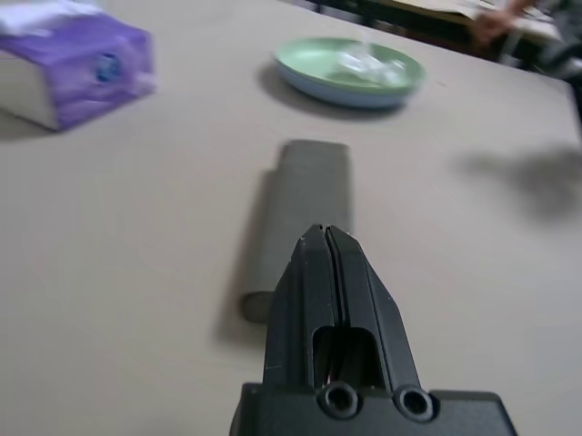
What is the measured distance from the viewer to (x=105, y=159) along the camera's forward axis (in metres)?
0.289

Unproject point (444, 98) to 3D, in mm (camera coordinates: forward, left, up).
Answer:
(516, -222, 177)

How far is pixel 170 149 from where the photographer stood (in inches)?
12.36

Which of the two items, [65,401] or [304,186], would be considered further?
[304,186]

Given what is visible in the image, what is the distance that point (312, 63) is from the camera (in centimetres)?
51.3

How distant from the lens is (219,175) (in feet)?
0.973

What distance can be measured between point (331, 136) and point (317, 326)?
321 millimetres

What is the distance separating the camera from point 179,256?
228 millimetres

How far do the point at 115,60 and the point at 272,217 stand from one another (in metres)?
0.227

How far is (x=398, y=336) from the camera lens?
7.9 cm

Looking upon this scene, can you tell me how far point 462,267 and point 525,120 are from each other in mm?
361

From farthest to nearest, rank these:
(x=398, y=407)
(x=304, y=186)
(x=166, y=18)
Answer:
(x=166, y=18), (x=304, y=186), (x=398, y=407)

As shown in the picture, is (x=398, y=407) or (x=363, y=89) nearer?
(x=398, y=407)

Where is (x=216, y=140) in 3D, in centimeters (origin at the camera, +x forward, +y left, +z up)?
(33.6, 6.9, 7.5)

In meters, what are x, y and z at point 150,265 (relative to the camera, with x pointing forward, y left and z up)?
(0.219, 0.086, -0.028)

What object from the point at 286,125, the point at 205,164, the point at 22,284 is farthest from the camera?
the point at 286,125

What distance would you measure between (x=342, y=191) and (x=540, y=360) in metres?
0.161

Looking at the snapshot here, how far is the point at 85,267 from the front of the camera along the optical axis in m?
0.211

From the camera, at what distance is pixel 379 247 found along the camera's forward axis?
10.36 inches

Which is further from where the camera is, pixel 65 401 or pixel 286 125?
pixel 286 125

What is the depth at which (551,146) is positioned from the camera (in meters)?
0.448

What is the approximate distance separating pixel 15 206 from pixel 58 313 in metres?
0.099

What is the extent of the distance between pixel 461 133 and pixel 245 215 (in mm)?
312
